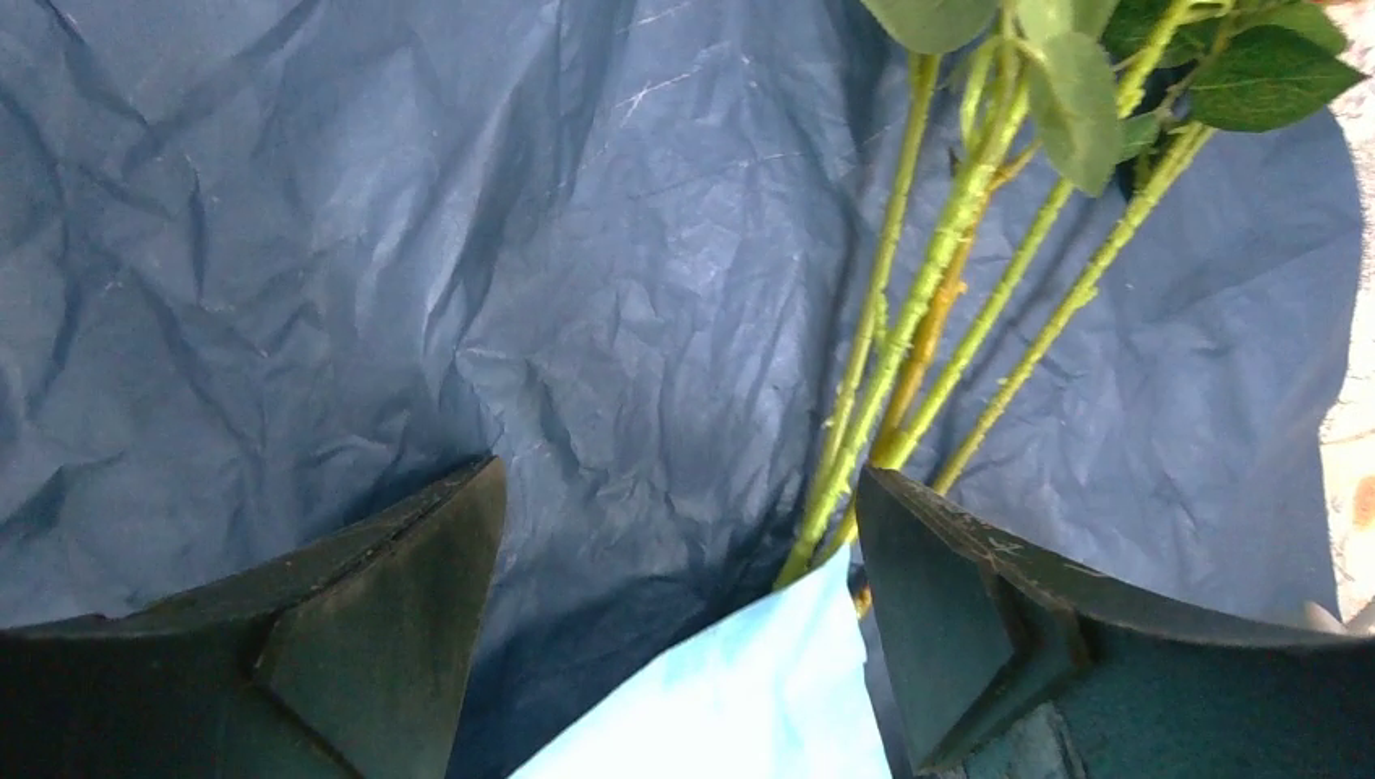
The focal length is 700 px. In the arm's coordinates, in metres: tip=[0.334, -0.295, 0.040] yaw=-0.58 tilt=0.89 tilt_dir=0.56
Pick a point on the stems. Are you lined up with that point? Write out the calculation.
Stems: pixel (908, 325)
Going straight down, the gripper lands at: (633, 464)
Error right in the image ≈ 0.061 m
Error up in the image ≈ 0.035 m
Image right, in the arm's axes = (cos(yaw), sin(yaw)) = (cos(-0.58), sin(-0.58)) = (0.836, -0.548)
Image up, in the arm's axes = (-sin(yaw), cos(yaw)) = (0.548, 0.836)
Move = error right * image right + error up * image up = 0.061 * (0.836, -0.548) + 0.035 * (0.548, 0.836) = (0.070, -0.004) m
Goal = tip + move = (0.334, -0.295) + (0.070, -0.004) = (0.404, -0.299) m
Distance to move = sqrt(0.070^2 + (-0.004)^2) = 0.070 m
Lined up (within 0.02 m)? 0.070 >= 0.02, so no
